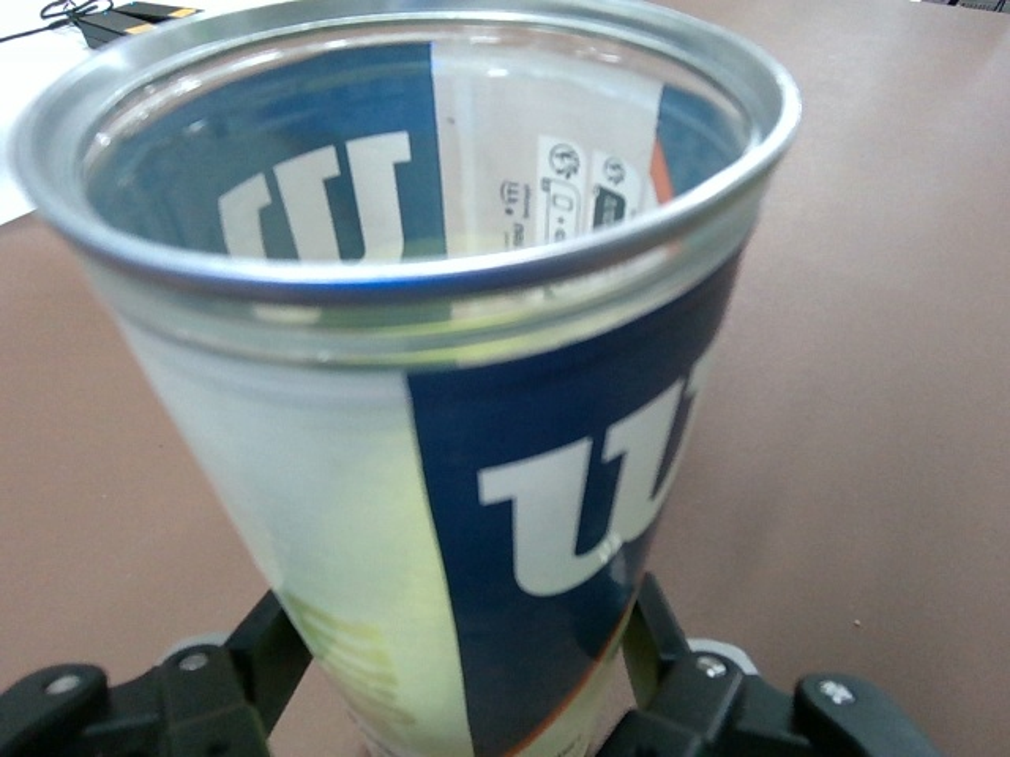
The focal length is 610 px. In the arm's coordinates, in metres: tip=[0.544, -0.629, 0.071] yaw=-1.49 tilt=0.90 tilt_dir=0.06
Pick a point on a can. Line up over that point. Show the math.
Can: at (407, 248)
Going straight down, the gripper lands at: (477, 709)
Gap right in the image: about -0.016 m
Gap up in the image: about 0.055 m
Image right, in the arm's axes = (cos(yaw), sin(yaw)) = (cos(-1.49), sin(-1.49)) = (0.081, -0.997)
Image up, in the arm's axes = (-sin(yaw), cos(yaw)) = (0.997, 0.081)
Move = gap right * image right + gap up * image up = -0.016 * (0.081, -0.997) + 0.055 * (0.997, 0.081) = (0.054, 0.020) m
Goal = tip + move = (0.544, -0.629) + (0.054, 0.020) = (0.598, -0.609) m
Distance to move = sqrt(0.054^2 + 0.020^2) = 0.058 m
Lined up before the move (within 0.02 m)? 0.058 >= 0.02, so no
